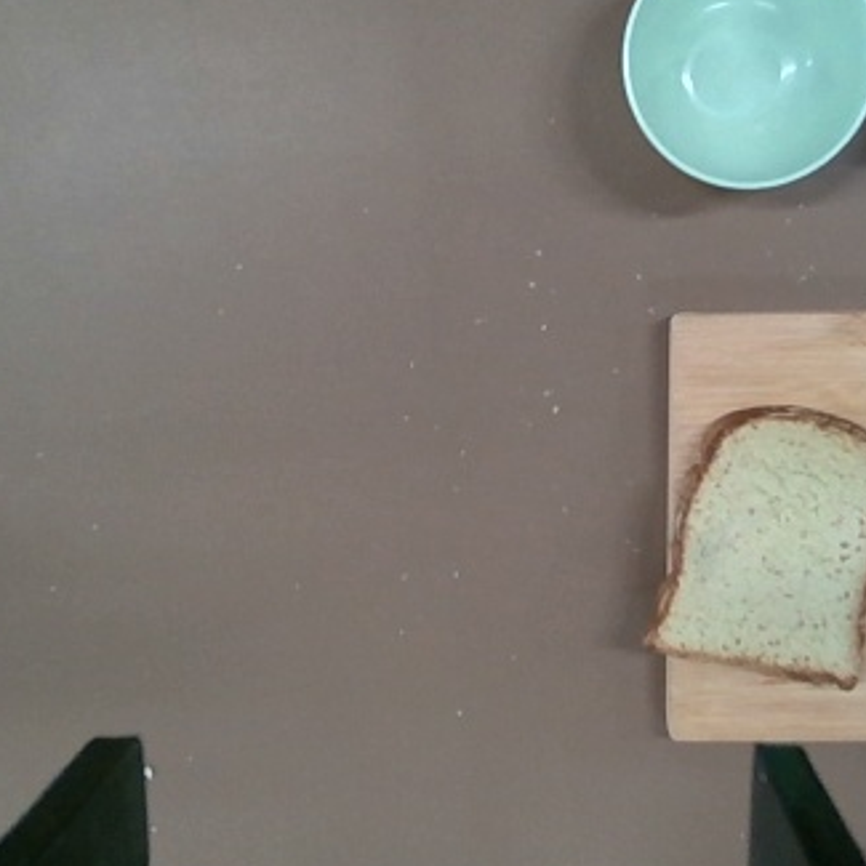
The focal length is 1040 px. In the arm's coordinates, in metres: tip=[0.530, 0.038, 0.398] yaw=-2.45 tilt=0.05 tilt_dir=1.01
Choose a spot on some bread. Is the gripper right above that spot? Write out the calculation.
Bread: at (782, 520)
Where the gripper would land: (534, 406)
Offset right in the image: about 0.129 m
Offset up in the image: about -0.055 m
Image right, in the arm's axes = (cos(yaw), sin(yaw)) = (cos(-2.45), sin(-2.45)) = (-0.770, -0.638)
Image up, in the arm's axes = (-sin(yaw), cos(yaw)) = (0.638, -0.770)
Move = offset right * image right + offset up * image up = 0.129 * (-0.770, -0.638) + (-0.055) * (0.638, -0.770) = (-0.134, -0.040) m
Goal = tip + move = (0.530, 0.038) + (-0.134, -0.040) = (0.396, -0.002) m
Distance to move = sqrt((-0.134)^2 + (-0.040)^2) = 0.140 m
Lined up (within 0.02 m)? 0.140 >= 0.02, so no
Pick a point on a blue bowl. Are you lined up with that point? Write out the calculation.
Blue bowl: at (752, 27)
Where the gripper would land: (534, 406)
Offset right in the image: about 0.110 m
Offset up in the image: about 0.192 m
Image right, in the arm's axes = (cos(yaw), sin(yaw)) = (cos(-2.45), sin(-2.45)) = (-0.770, -0.638)
Image up, in the arm's axes = (-sin(yaw), cos(yaw)) = (0.638, -0.770)
Move = offset right * image right + offset up * image up = 0.110 * (-0.770, -0.638) + 0.192 * (0.638, -0.770) = (0.038, -0.218) m
Goal = tip + move = (0.530, 0.038) + (0.038, -0.218) = (0.568, -0.180) m
Distance to move = sqrt(0.038^2 + (-0.218)^2) = 0.221 m
Lined up (within 0.02 m)? 0.221 >= 0.02, so no
